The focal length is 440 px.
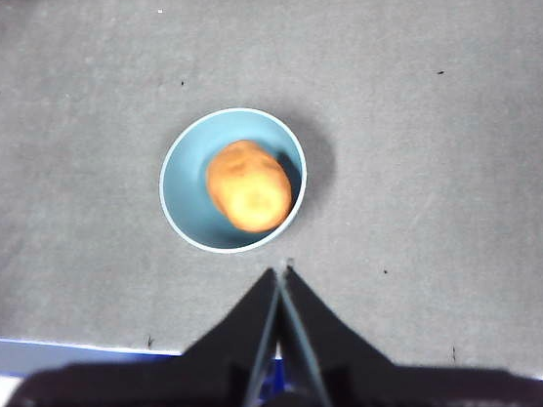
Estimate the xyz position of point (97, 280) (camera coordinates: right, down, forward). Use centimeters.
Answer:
(-16.0, 7.1, 41.2)

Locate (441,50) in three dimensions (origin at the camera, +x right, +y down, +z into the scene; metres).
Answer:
(0.156, -0.140, 0.397)

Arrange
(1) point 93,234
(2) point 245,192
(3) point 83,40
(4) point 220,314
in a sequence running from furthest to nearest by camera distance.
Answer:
(3) point 83,40, (1) point 93,234, (4) point 220,314, (2) point 245,192

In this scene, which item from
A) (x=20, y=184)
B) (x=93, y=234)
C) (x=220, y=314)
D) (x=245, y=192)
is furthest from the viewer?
(x=20, y=184)

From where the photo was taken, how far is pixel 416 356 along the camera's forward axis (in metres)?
0.341

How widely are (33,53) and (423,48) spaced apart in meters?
0.416

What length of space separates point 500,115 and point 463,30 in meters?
0.089

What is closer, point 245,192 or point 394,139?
point 245,192

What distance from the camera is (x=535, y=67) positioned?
1.230 feet

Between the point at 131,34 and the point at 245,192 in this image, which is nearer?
the point at 245,192

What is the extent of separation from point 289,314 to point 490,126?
1.107ft

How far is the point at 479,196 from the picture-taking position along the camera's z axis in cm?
35.9

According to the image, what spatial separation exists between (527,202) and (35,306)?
1.443 ft

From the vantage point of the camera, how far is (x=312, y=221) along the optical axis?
15.17 inches

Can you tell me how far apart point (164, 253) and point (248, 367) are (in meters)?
0.343

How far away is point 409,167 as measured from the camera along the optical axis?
37.7cm

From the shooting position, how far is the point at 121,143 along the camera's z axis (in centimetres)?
44.3

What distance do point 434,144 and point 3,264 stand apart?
1.372 ft

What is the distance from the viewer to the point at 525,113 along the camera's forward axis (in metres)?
0.368

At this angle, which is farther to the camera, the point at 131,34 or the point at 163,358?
the point at 131,34

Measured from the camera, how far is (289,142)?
357 mm

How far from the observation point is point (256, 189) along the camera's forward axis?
1.087 ft

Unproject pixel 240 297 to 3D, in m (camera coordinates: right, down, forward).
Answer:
(-0.026, 0.081, 0.382)
